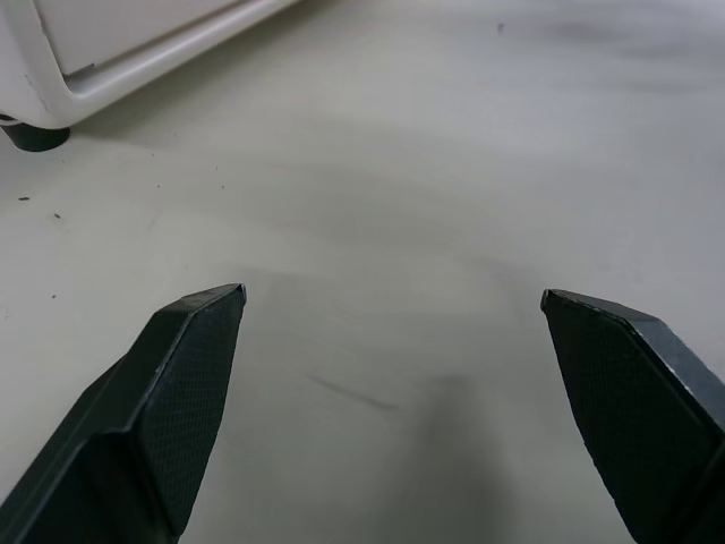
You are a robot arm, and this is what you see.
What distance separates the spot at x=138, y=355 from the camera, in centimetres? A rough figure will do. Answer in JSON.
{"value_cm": 7}
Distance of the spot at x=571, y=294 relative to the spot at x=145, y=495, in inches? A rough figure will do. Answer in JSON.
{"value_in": 3}
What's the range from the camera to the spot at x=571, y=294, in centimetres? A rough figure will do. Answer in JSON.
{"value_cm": 10}
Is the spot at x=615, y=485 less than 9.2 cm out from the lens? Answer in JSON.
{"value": true}
